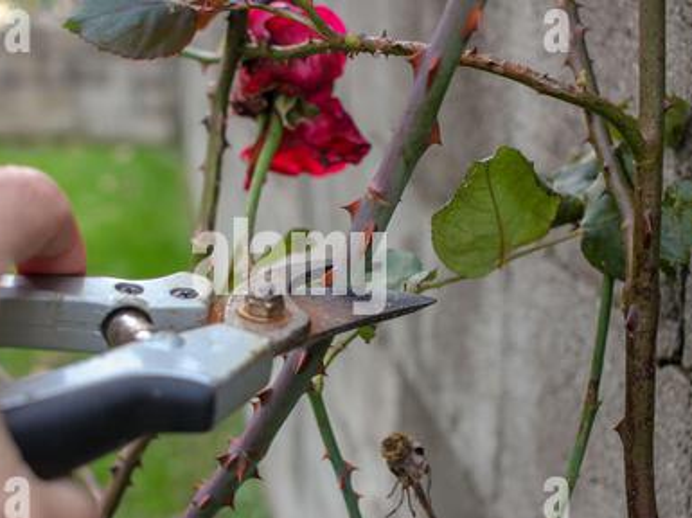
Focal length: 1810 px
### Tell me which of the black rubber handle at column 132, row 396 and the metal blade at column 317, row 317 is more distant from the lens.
the metal blade

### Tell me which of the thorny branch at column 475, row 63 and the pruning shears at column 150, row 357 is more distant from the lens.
the thorny branch

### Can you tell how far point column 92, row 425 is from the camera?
about 53.9 cm

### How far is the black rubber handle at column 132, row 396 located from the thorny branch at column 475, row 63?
about 20.2 cm

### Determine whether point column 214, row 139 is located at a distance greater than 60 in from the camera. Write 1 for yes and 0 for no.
0

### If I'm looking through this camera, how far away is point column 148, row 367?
about 54.7 cm

